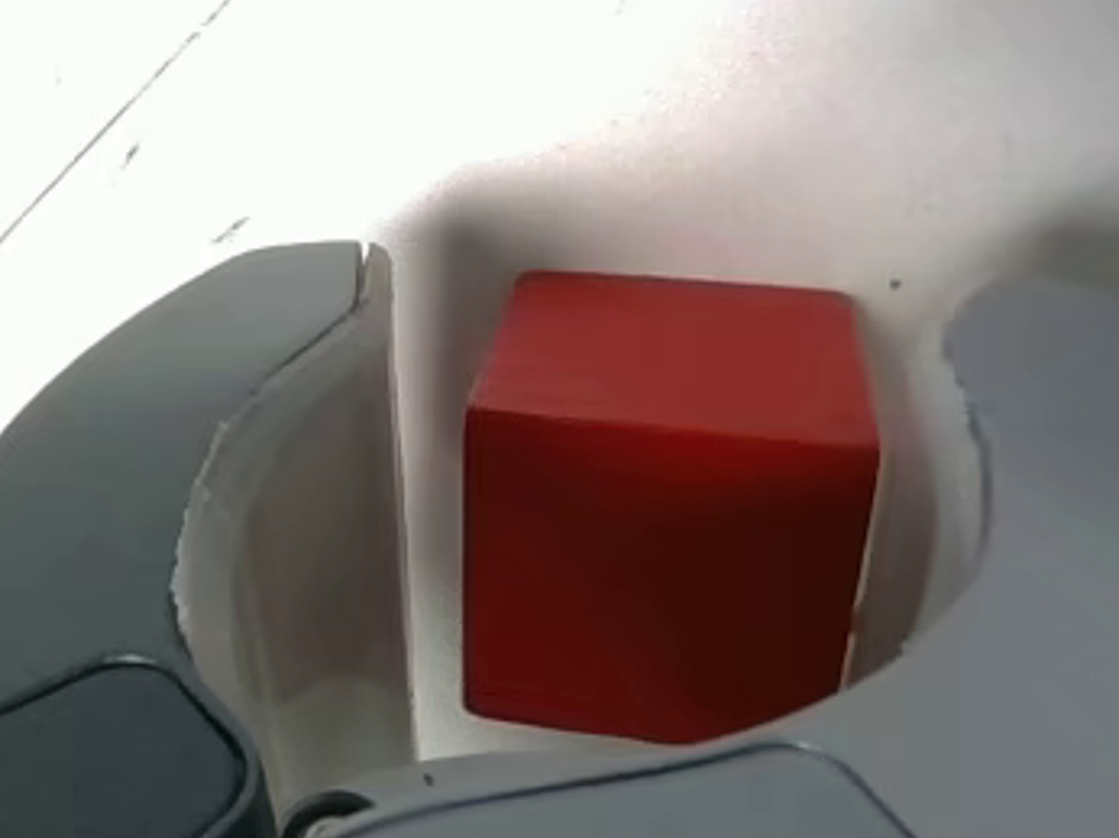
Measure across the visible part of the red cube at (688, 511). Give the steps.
True size ≈ 4.0 cm
Opposite edges: (465, 497), (871, 524)
Size in the image = √((871 − 465)² + (524 − 497)²) = 407 px
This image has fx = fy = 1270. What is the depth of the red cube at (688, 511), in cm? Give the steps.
Distance = focal length × true size / size in the image = 1270 × 4.0 / 407 = 12.5 cm
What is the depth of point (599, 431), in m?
0.124
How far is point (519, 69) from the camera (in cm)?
15.1
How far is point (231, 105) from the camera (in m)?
0.161
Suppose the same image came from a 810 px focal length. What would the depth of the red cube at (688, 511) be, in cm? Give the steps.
Distance = focal length × true size / size in the image = 810 × 4.0 / 407 = 8.0 cm
